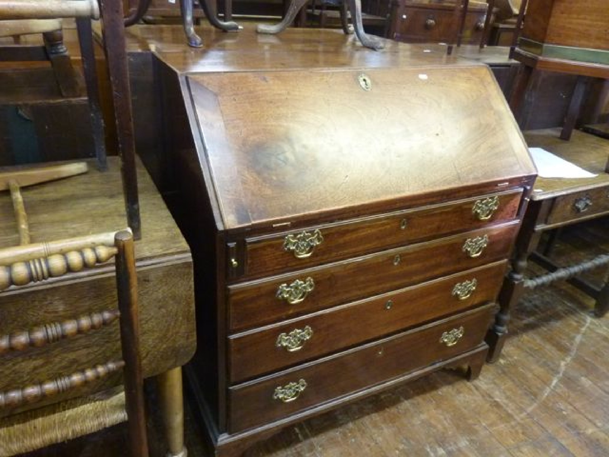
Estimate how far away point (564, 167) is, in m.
1.834
